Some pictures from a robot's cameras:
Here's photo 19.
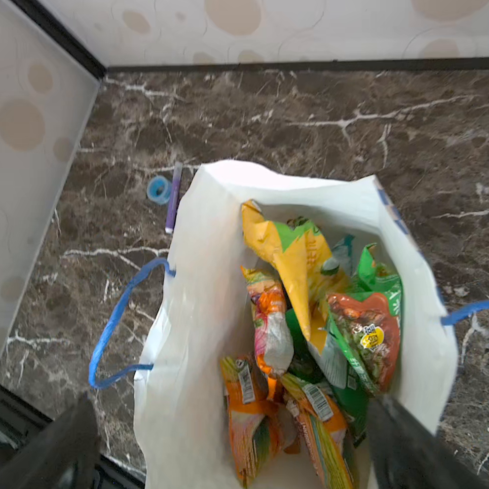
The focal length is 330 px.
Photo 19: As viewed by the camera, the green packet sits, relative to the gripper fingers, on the right.
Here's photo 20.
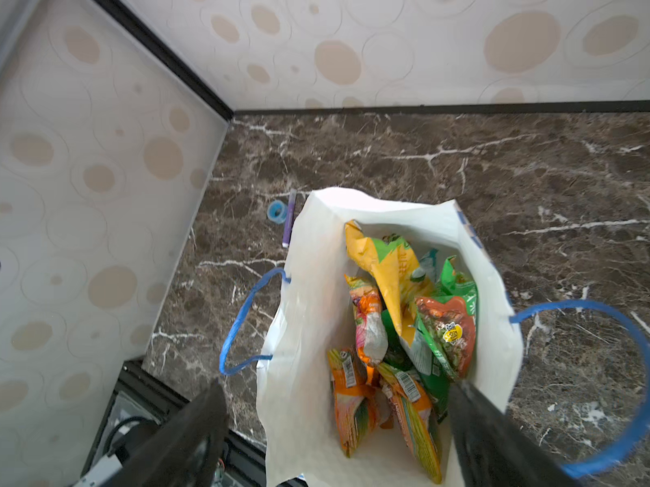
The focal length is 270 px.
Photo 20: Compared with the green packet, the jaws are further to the left in the image.
